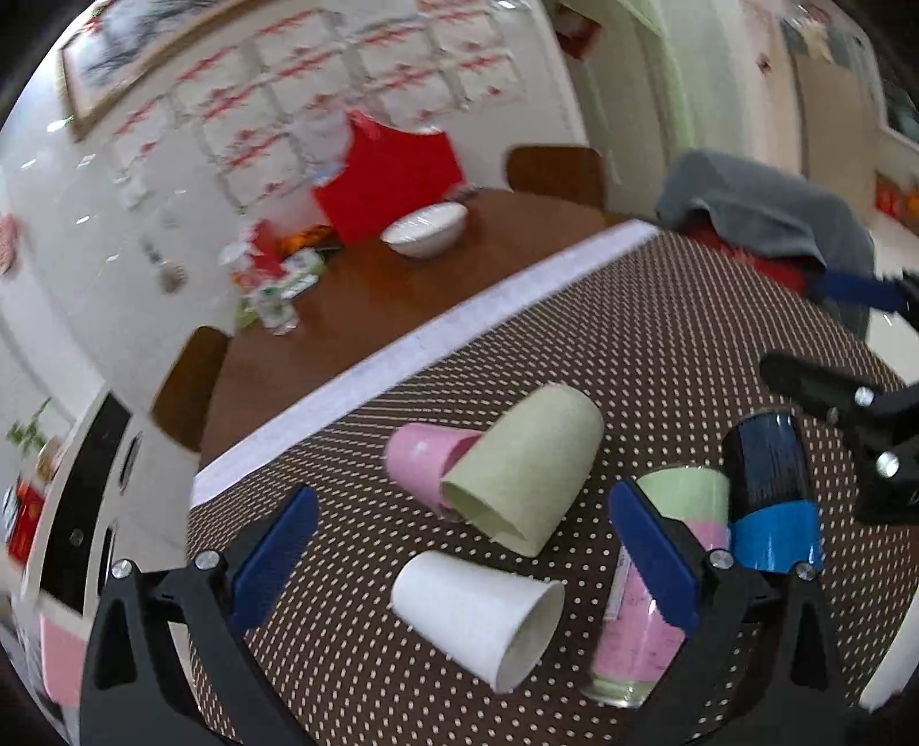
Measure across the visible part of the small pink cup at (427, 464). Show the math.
True size ≈ 5.9 cm
Edges: (419, 501), (437, 426)
Apparent size = √((437 − 419)² + (501 − 426)²) = 77 px
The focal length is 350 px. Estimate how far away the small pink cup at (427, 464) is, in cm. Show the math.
Depth = focal length × true size ÷ apparent size = 350 × 5.9 ÷ 77 = 26.8 cm
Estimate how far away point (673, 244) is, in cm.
42.2
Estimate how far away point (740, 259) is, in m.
0.494
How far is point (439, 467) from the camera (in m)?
0.236
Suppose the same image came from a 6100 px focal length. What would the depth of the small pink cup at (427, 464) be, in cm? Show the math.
Depth = focal length × true size ÷ apparent size = 6100 × 5.9 ÷ 77 = 467.4 cm
